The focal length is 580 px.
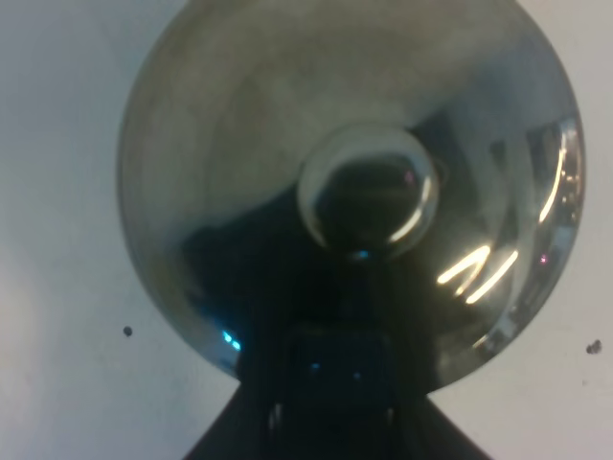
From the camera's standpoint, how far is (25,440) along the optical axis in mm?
256

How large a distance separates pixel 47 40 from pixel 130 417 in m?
0.158

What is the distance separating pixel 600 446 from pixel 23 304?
0.814 ft

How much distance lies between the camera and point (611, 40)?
0.220m

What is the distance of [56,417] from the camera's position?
254 millimetres

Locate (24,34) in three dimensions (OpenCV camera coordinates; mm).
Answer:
(-109, -74, 228)

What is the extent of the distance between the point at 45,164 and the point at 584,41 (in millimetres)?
215

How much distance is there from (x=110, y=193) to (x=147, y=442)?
4.28 inches

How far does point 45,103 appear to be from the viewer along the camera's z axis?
0.769 feet

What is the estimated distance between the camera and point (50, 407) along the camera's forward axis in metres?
0.253

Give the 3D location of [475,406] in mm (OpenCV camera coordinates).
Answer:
(71, 75, 245)

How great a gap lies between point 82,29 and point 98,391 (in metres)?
0.149

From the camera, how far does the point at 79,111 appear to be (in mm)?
234

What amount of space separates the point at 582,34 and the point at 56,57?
0.202 m

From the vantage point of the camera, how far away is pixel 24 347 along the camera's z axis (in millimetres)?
249

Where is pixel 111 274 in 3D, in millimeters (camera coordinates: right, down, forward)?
(-80, 20, 242)

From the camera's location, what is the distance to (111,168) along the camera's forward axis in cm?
23.4

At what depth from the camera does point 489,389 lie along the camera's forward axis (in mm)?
244
